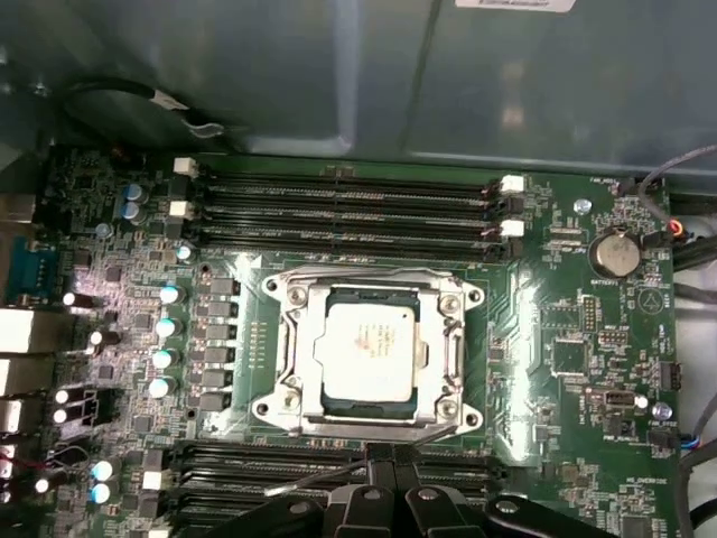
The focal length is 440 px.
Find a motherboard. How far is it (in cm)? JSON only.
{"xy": [275, 314], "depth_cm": 20.5}
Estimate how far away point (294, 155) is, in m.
0.216
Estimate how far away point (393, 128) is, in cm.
18.4
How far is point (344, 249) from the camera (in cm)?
20.5
